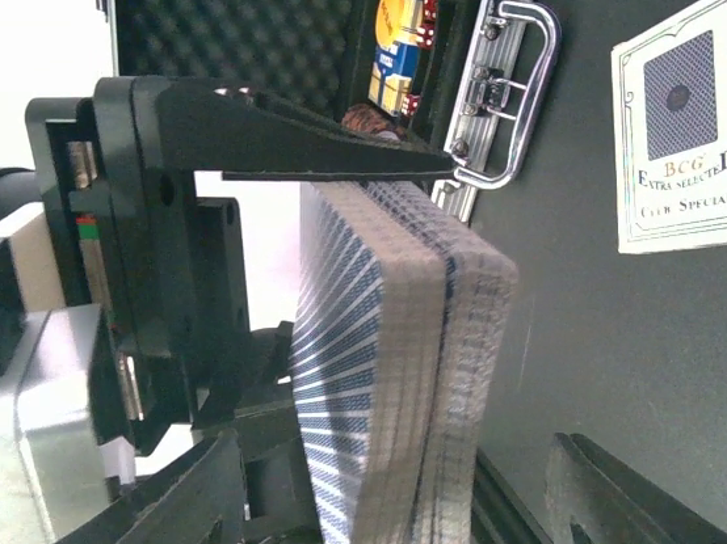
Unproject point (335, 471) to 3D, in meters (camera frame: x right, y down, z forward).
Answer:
(-0.005, 0.038, 0.097)

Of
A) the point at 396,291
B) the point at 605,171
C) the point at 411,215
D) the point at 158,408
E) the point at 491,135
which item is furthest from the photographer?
the point at 491,135

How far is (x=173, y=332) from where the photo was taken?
0.454ft

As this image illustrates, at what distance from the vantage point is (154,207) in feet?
0.407

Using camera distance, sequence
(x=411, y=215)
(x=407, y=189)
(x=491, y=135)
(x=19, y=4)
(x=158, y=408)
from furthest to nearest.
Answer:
(x=19, y=4)
(x=491, y=135)
(x=158, y=408)
(x=407, y=189)
(x=411, y=215)

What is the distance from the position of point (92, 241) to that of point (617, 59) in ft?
0.700

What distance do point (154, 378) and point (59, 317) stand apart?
63 millimetres

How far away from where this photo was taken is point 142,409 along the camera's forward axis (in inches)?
5.85

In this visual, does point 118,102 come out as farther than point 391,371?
Yes

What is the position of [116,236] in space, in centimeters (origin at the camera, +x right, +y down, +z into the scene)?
(-6.0, -0.9, 12.7)

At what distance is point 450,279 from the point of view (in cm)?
7.3

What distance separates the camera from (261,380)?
16.2cm

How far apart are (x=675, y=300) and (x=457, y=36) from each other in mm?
197

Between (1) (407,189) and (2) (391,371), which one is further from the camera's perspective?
(1) (407,189)

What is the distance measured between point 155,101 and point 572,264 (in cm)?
22.2

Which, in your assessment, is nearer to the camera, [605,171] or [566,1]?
[605,171]

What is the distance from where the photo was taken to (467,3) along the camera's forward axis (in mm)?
295

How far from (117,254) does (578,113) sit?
0.764 feet

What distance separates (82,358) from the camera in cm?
8.3

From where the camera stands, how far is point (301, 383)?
134mm

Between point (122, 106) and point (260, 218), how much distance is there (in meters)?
0.489

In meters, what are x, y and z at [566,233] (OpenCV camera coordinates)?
(0.109, -0.020, 0.272)

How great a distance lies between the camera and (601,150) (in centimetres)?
24.9
